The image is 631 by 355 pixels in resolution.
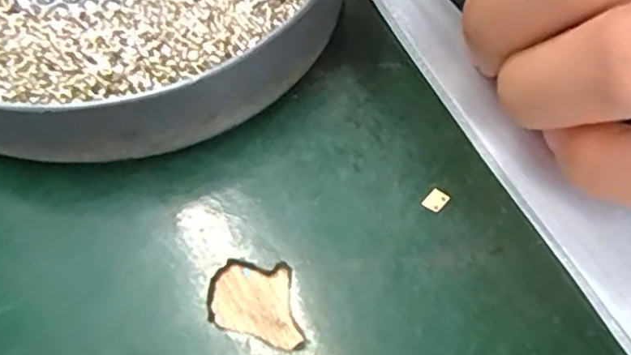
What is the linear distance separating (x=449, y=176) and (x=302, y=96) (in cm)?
4.1

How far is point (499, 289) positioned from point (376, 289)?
0.082ft

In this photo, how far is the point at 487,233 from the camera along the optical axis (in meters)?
0.13

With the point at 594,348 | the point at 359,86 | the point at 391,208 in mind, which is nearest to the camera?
the point at 594,348

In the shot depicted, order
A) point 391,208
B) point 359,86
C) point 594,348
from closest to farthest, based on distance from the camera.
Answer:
1. point 594,348
2. point 391,208
3. point 359,86

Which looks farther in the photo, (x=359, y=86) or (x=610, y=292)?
(x=359, y=86)

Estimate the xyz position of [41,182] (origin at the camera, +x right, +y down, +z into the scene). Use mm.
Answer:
(-60, 2, 148)

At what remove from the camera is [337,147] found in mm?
143

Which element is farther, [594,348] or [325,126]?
[325,126]

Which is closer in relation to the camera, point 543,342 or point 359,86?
point 543,342

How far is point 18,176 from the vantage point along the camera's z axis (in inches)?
5.90

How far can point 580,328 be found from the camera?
4.53 inches

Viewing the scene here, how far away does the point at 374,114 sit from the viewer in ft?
0.48

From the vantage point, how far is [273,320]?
0.12 meters

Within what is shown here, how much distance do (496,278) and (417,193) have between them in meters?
0.03

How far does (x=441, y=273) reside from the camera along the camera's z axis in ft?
0.40

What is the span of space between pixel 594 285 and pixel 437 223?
0.114ft

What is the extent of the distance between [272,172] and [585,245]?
0.228 ft

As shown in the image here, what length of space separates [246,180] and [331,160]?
0.02 metres

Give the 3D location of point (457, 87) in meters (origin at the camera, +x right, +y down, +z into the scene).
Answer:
(0.036, -0.022, 0.154)

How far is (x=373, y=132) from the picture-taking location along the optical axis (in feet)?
0.48

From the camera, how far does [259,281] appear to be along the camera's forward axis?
0.421 ft

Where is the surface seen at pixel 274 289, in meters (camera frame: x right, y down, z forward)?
(-0.008, 0.023, 0.127)
